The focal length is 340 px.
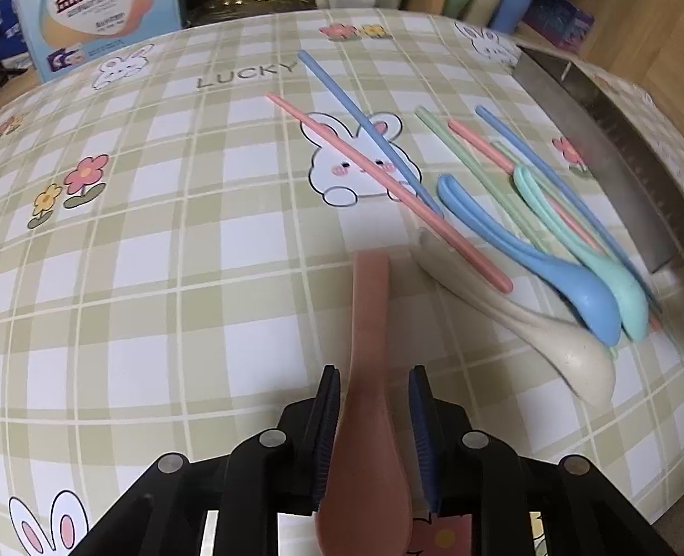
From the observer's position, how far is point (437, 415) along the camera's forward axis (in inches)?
3.24

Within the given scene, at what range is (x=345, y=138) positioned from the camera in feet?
0.73

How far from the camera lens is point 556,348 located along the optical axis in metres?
0.15

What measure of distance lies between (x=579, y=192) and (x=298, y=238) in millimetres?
225

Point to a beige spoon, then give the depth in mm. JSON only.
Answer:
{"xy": [530, 329], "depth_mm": 157}

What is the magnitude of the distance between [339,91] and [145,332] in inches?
8.74

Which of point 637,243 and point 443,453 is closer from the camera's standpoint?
point 443,453

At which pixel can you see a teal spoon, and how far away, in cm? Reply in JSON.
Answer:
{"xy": [592, 262], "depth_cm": 17.8}

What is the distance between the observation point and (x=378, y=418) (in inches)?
4.60

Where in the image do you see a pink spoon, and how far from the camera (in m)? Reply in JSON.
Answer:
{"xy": [369, 418], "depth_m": 0.116}

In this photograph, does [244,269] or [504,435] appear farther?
[244,269]

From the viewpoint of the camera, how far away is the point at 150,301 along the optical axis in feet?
0.52

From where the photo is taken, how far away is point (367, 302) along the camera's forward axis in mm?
146

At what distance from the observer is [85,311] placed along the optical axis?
0.15m

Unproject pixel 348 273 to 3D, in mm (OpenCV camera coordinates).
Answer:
(3, -2, 173)

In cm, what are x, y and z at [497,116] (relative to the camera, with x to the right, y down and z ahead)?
(13.6, -14.6, 25.9)

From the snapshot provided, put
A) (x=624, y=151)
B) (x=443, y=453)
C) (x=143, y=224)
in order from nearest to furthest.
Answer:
(x=443, y=453)
(x=143, y=224)
(x=624, y=151)

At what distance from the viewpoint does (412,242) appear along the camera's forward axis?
18.4 centimetres

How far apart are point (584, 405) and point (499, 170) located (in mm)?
170

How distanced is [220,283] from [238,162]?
0.284 ft

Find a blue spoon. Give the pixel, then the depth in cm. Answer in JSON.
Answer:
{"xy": [542, 268], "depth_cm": 17.1}
